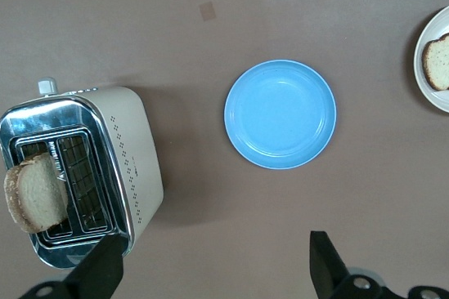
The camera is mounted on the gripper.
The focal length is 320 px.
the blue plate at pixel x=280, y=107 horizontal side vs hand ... right
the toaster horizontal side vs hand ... left
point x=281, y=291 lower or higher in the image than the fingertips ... lower
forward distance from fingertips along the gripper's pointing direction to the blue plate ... 42 cm
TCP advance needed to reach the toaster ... 26 cm
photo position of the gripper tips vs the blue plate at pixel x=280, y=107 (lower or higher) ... lower
